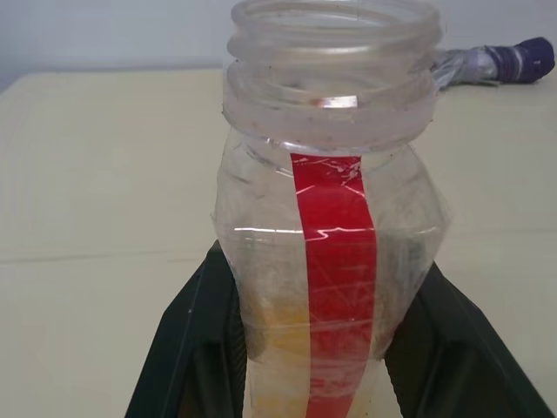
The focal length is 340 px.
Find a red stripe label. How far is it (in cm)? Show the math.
Pixel: (337, 224)
Endpoints: (308, 286), (374, 282)
Apparent size = sqrt((374 - 308)**2 + (286 - 282)**2) = 66 px
Real size ~ 1.2 cm
Distance from the camera = focal length * real size / apparent size = 340 * 1.2 / 66 = 6.2 cm
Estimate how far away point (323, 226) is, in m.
0.061
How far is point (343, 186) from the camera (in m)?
0.066
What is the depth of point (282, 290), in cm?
6.2
